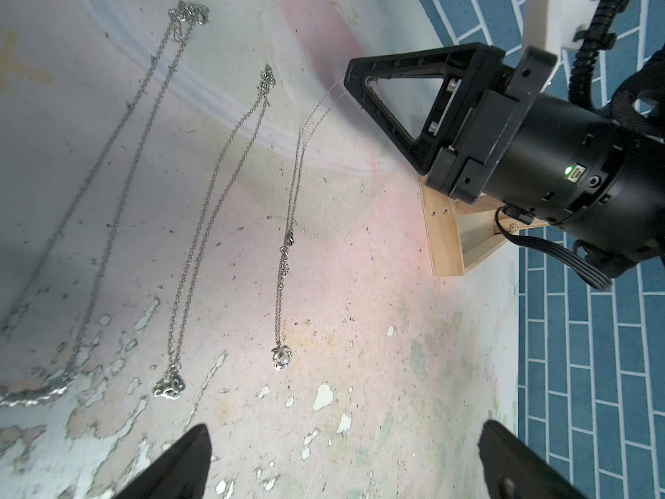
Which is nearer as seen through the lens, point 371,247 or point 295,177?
point 295,177

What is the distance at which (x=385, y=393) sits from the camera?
10.48 inches

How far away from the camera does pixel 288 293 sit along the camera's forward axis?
199 mm

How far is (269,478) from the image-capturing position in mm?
177

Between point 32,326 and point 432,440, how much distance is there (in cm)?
37.1

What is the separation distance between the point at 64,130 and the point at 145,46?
0.06 metres

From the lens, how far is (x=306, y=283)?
8.33 inches

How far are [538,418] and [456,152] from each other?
2.412 ft

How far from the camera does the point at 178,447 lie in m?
0.08

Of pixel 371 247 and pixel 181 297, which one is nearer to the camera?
pixel 181 297

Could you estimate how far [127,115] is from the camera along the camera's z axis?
0.14m

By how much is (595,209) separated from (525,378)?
2.209ft

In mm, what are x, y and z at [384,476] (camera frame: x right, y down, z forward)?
(51, 206, 256)

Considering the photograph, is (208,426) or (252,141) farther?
(252,141)

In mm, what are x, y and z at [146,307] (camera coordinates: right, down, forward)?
(-92, 27, 142)

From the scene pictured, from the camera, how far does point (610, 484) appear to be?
0.49 meters

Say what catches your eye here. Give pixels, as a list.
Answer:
- necklace (288, 241)

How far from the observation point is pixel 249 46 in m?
0.20
